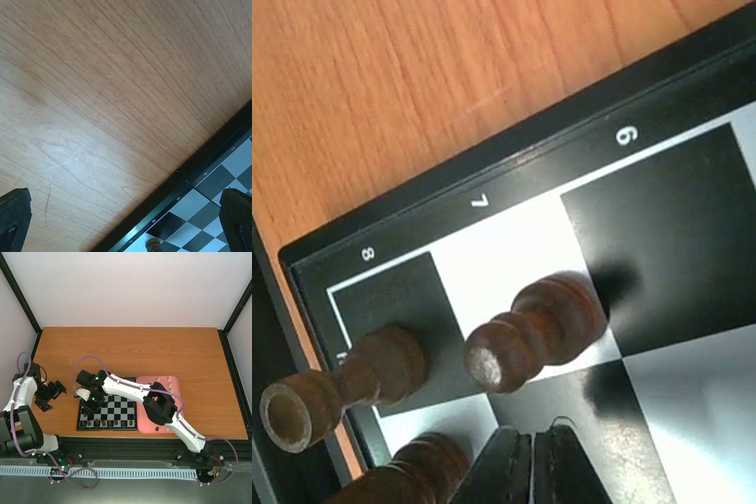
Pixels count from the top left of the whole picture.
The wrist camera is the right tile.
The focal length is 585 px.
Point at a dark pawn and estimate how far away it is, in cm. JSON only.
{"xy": [530, 330], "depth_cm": 9.3}
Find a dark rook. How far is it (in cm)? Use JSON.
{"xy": [339, 388], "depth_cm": 11.1}
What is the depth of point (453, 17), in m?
0.13
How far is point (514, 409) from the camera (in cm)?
11.8
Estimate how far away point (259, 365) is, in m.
0.20
